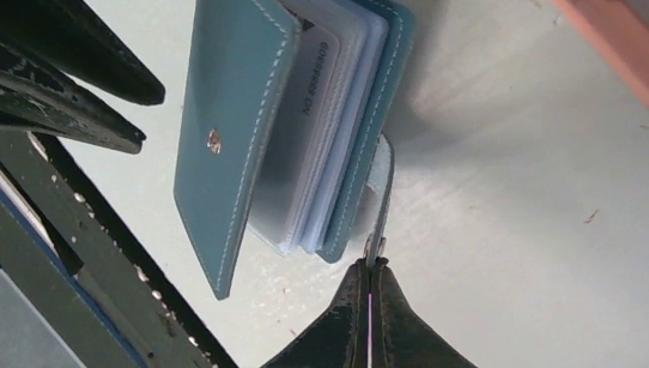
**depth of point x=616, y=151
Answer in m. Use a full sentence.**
The distance from the camera to point x=616, y=151 is 0.152 m.

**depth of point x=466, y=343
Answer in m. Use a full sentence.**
The distance from the camera to point x=466, y=343 is 0.208 m.

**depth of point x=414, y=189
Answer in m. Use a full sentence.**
The distance from the camera to point x=414, y=189 is 0.192 m.

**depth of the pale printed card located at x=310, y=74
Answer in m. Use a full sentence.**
The distance from the camera to the pale printed card located at x=310, y=74 is 0.156 m.

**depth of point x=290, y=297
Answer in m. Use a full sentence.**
The distance from the camera to point x=290, y=297 is 0.248 m.

